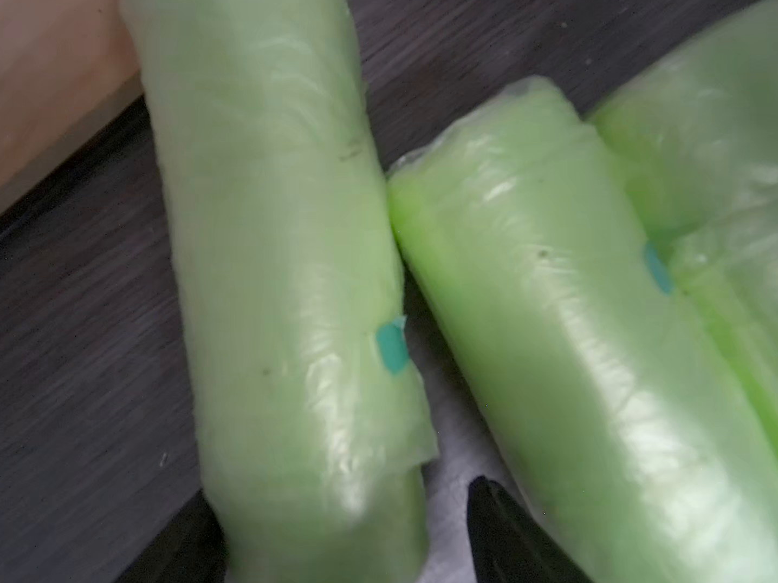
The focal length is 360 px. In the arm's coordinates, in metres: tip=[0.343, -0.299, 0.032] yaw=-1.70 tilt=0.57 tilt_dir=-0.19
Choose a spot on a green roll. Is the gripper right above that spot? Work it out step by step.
Green roll: pixel (280, 267)
Going straight down, the gripper lands at: (342, 483)
Gap right in the image ≈ -0.014 m
Gap up in the image ≈ 0.053 m
Image right, in the arm's axes = (cos(yaw), sin(yaw)) = (cos(-1.70), sin(-1.70)) = (-0.129, -0.992)
Image up, in the arm's axes = (-sin(yaw), cos(yaw)) = (0.992, -0.129)
Move = gap right × image right + gap up × image up = -0.014 × (-0.129, -0.992) + 0.053 × (0.992, -0.129) = (0.054, 0.007) m
Target = tip + move = (0.343, -0.299) + (0.054, 0.007) = (0.397, -0.292) m
Distance to move = √(0.054² + 0.007²) = 0.054 m
Lined up (within 0.02 m)? 0.054 ≥ 0.02, so no
